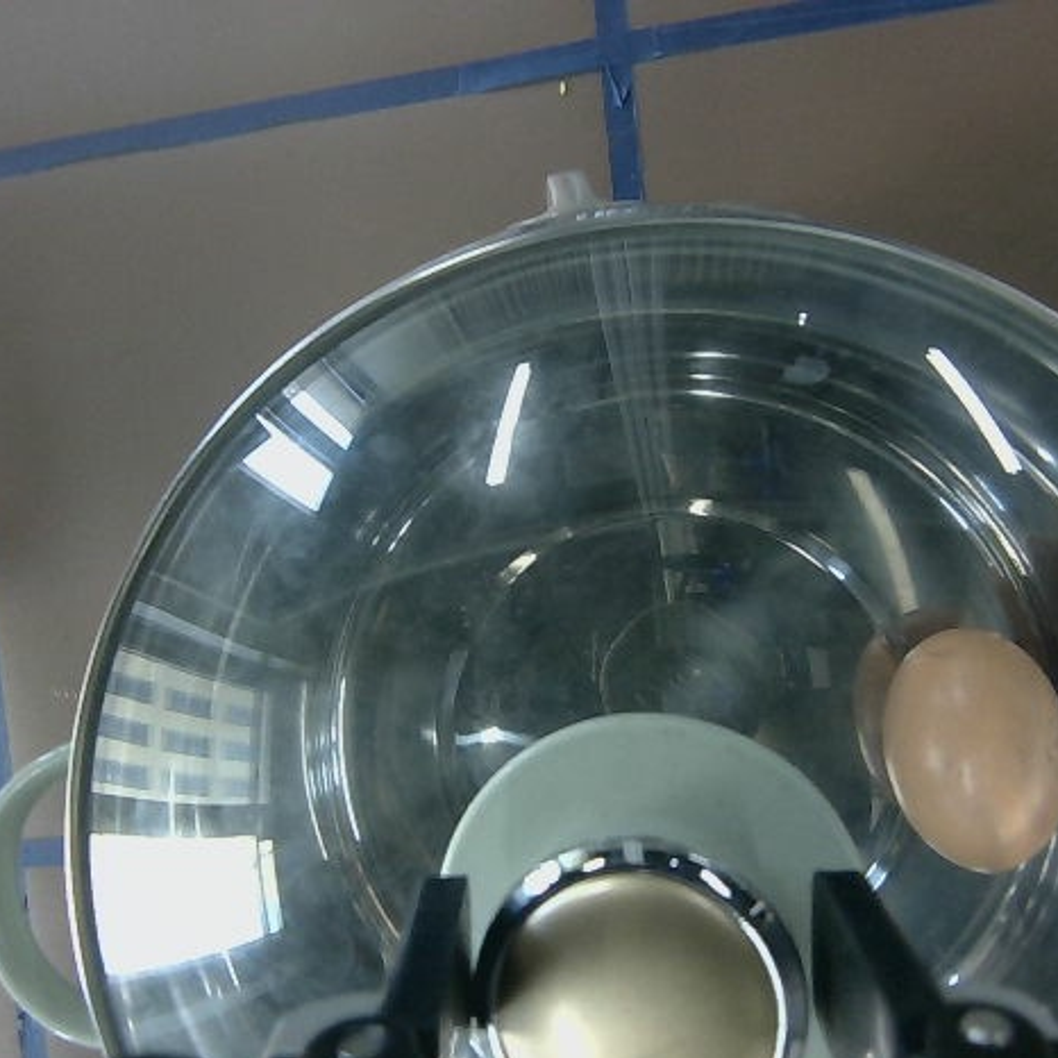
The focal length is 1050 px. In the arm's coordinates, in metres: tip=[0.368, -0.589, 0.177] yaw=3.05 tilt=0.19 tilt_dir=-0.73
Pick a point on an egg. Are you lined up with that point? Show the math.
Egg: at (975, 725)
Going straight down, the gripper lands at: (643, 932)
Error right in the image ≈ 0.070 m
Error up in the image ≈ 0.017 m
Image right, in the arm's axes = (cos(yaw), sin(yaw)) = (cos(3.05), sin(3.05)) = (-0.996, 0.091)
Image up, in the arm's axes = (-sin(yaw), cos(yaw)) = (-0.091, -0.996)
Move = error right × image right + error up × image up = 0.070 × (-0.996, 0.091) + 0.017 × (-0.091, -0.996) = (-0.071, -0.011) m
New position = tip + move = (0.368, -0.589) + (-0.071, -0.011) = (0.297, -0.600) m
Length of the move = √((-0.071)² + (-0.011)²) = 0.072 m
Lined up (within 0.02 m)? 0.072 ≥ 0.02, so no
